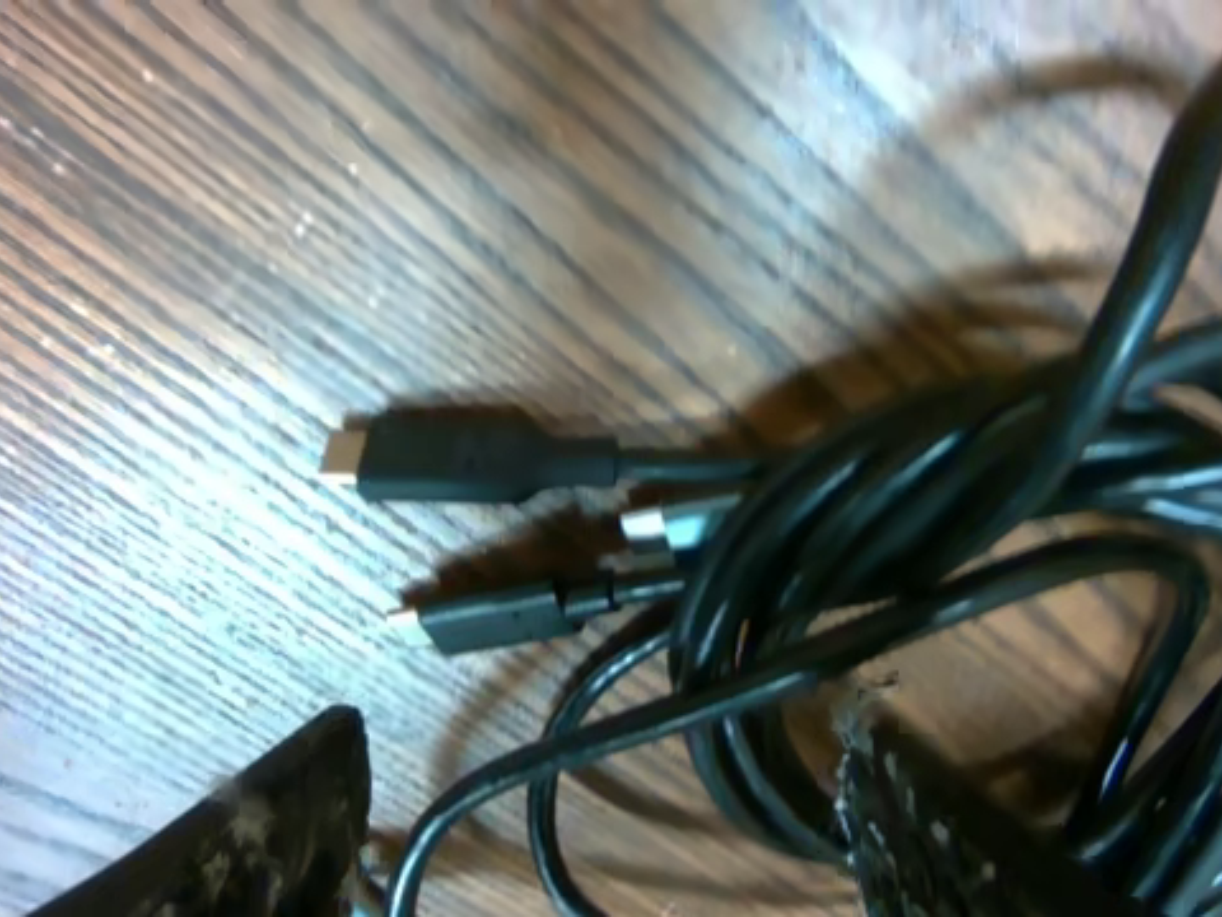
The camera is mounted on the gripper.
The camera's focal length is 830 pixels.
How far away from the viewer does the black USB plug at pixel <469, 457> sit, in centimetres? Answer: Close to 11.3 centimetres.
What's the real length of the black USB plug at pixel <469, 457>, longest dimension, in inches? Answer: 1.7 inches.
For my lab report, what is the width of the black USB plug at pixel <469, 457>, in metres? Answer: Looks like 0.012 metres.
